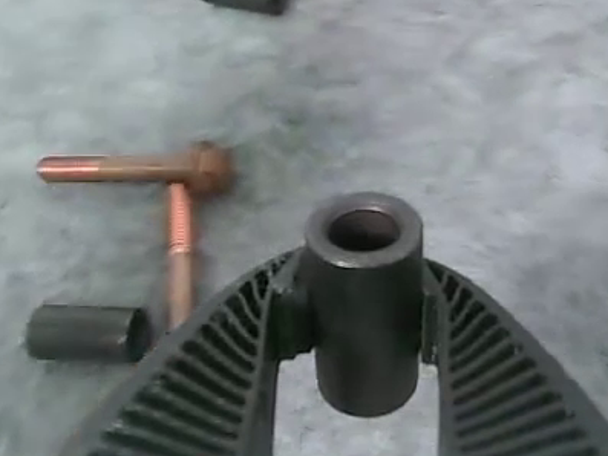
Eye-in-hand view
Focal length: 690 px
Tell me how far into the scene the copper hex-head bolt @ (202, 167) sits, measured from the camera. Measure in centimeters. In this image, the depth of the copper hex-head bolt @ (202, 167) is roughly 24.9cm.
In the real world, how long is the dark cylindrical metal sleeve @ (359, 270), in centimeters? The object referred to as the dark cylindrical metal sleeve @ (359, 270) is roughly 4.0cm long.
Tell me how wide the dark cylindrical metal sleeve @ (359, 270) is. Measure in centimeters. The physical width of the dark cylindrical metal sleeve @ (359, 270) comes out to 1.9cm.
Looking at this photo, what's the depth of the dark cylindrical metal sleeve @ (359, 270), in centimeters? Looking through the camera, the dark cylindrical metal sleeve @ (359, 270) is about 10.7cm away.
